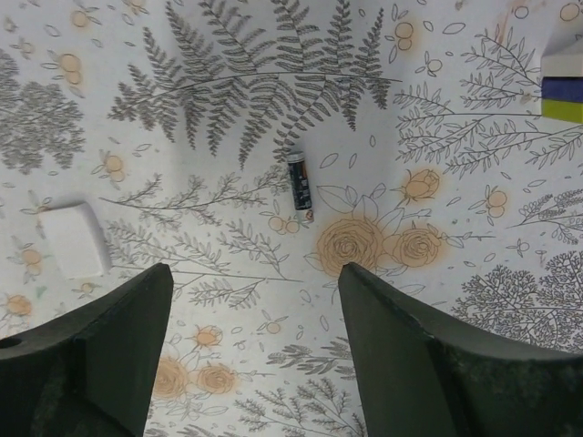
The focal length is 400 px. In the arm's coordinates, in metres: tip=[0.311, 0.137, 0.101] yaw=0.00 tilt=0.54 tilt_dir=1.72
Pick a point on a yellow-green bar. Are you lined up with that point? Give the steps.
Yellow-green bar: at (580, 112)
Going straight down, the gripper lands at: (271, 201)
Error right in the image ≈ 0.145 m
Error up in the image ≈ 0.054 m
Image right, in the arm's axes = (cos(yaw), sin(yaw)) = (cos(0.00), sin(0.00)) = (1.000, 0.000)
Image up, in the arm's axes = (-sin(yaw), cos(yaw)) = (0.000, 1.000)
Move = error right · image right + error up · image up = 0.145 · (1.000, 0.000) + 0.054 · (0.000, 1.000) = (0.145, 0.054) m
New position = tip + move = (0.311, 0.137) + (0.145, 0.054) = (0.456, 0.191) m
Length of the move = √(0.145² + 0.054²) = 0.155 m
Lined up (within 0.02 m)? 0.155 ≥ 0.02, so no
